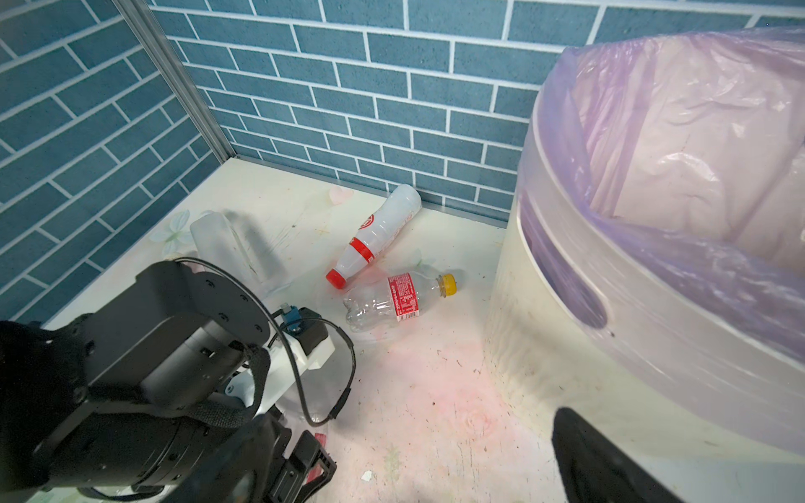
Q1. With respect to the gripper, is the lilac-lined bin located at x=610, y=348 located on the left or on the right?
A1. Right, as far as I can tell.

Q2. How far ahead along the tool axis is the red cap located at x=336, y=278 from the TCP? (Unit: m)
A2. 0.333 meters more.

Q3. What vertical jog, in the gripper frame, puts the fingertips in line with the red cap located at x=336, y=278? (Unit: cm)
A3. The gripper should go 14.1 centimeters down.

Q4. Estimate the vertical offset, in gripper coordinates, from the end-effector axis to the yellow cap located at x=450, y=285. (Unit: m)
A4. The gripper should go 0.130 meters down.

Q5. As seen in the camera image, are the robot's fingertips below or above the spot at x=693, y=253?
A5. The robot's fingertips appear below the spot at x=693, y=253 in the camera image.

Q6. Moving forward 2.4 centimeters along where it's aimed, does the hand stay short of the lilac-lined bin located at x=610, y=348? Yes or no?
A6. Yes

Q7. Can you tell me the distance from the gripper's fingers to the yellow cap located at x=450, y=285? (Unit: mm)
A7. The gap is 330 millimeters.

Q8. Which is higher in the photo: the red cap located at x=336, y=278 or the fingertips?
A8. In the photo, the red cap located at x=336, y=278 appears higher than the fingertips.

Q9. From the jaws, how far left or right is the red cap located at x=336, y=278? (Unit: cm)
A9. Looks like 11.5 centimeters left.

